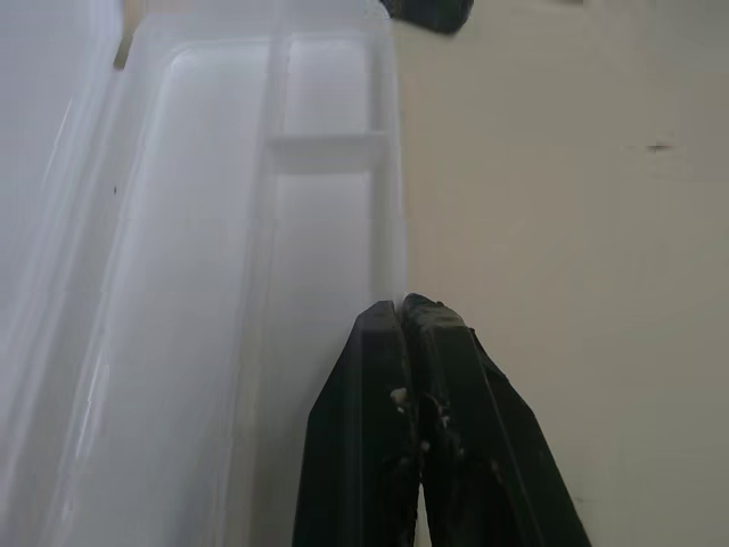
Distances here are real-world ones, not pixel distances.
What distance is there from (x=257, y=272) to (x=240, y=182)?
3.1cm

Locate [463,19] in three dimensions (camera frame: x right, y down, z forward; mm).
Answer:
(36, -95, 167)

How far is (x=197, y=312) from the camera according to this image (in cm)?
11.6

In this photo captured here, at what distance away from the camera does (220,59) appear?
15.6 cm

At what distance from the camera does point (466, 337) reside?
0.075m

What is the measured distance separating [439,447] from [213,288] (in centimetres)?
7.8

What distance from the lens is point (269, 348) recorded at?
0.362ft

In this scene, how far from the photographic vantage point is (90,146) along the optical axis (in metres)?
0.133

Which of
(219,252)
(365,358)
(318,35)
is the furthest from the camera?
(318,35)

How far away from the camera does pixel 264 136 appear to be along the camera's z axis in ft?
0.464

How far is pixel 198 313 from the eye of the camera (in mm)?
116

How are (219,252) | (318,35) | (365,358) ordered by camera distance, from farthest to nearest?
(318,35) > (219,252) > (365,358)

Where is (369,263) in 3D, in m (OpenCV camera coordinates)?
(0.001, -0.003, 0.121)

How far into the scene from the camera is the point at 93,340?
0.373 feet

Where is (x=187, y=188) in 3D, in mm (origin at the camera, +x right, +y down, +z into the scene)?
(-53, -26, 134)

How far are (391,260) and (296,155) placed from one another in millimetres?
47

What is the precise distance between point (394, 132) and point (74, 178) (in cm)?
9.5

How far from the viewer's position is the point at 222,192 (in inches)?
5.22

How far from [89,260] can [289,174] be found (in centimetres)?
5.9

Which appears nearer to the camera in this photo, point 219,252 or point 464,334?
point 464,334

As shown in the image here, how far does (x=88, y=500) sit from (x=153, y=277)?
5.4 cm

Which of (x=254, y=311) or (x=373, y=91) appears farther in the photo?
(x=373, y=91)
